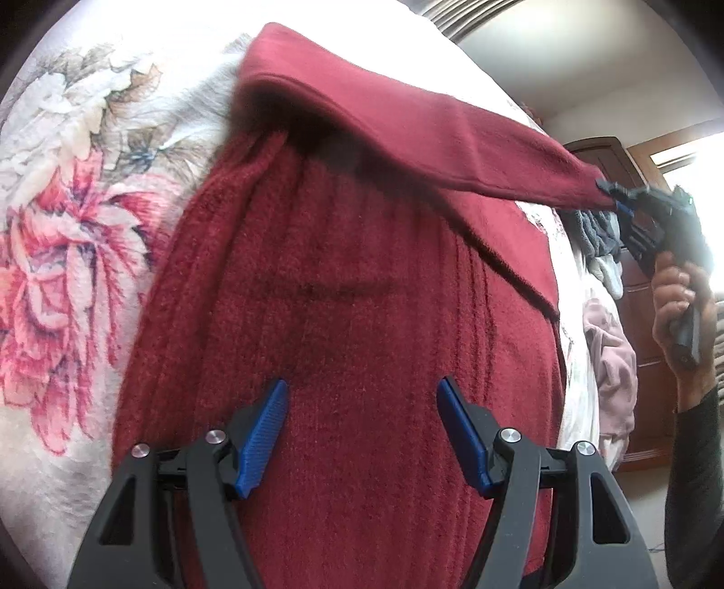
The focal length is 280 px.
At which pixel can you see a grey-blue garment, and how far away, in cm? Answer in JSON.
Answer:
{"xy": [595, 232], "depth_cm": 68.3}

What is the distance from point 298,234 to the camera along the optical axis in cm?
12.6

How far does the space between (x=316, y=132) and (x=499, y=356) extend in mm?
224

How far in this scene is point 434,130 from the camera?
0.543ft

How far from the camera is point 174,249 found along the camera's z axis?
0.09 m

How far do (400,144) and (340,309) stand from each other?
11.1 cm

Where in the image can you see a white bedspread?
(67,253)

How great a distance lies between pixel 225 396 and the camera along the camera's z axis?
0.09 meters

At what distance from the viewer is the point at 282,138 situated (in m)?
0.13

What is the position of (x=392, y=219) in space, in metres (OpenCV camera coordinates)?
(0.019, -0.057, 0.171)

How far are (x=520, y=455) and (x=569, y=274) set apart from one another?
676 millimetres

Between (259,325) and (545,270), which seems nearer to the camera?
(259,325)

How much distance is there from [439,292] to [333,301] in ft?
0.28

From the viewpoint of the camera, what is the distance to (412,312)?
0.16 meters

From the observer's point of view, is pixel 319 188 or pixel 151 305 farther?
pixel 319 188

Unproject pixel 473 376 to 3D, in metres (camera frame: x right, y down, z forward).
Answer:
(0.082, 0.050, 0.189)

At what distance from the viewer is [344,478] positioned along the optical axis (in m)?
0.11

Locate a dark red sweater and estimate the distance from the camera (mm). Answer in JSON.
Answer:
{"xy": [344, 317], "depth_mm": 133}

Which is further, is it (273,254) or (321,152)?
(321,152)

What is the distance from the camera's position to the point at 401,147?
15.2 centimetres
